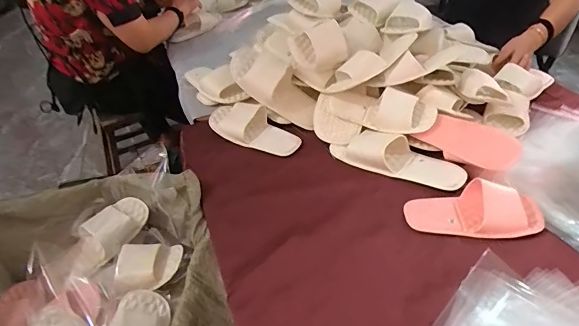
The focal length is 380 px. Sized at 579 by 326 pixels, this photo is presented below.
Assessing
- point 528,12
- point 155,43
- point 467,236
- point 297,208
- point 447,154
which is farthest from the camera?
point 528,12

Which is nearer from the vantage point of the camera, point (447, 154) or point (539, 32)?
point (447, 154)

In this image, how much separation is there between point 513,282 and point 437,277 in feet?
0.35

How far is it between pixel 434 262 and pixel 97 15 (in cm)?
104.3

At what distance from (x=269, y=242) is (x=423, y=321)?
0.26 metres

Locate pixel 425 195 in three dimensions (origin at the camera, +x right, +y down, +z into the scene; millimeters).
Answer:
(265, 64, 745)

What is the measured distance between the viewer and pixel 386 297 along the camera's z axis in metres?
0.57

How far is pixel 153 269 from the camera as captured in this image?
0.74 m

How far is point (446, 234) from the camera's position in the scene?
66.1cm

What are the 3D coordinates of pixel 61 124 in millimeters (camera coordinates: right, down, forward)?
(-1153, -196, 1936)

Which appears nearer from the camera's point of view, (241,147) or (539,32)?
(241,147)

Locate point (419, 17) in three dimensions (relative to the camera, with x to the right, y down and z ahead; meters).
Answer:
(0.330, -0.368, 0.974)

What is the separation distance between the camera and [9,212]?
0.74 meters

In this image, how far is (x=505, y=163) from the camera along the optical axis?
30.68 inches

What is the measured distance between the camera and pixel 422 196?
0.74 m

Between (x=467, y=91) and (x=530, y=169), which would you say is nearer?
(x=530, y=169)

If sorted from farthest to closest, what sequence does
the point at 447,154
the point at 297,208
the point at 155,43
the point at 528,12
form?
the point at 528,12
the point at 155,43
the point at 447,154
the point at 297,208

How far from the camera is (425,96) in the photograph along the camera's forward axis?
872 mm

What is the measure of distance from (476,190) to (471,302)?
225 millimetres

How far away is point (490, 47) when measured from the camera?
1.08 meters

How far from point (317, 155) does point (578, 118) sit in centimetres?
67.7

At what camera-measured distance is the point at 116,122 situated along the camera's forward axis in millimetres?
1372

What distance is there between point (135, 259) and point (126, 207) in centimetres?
12.8
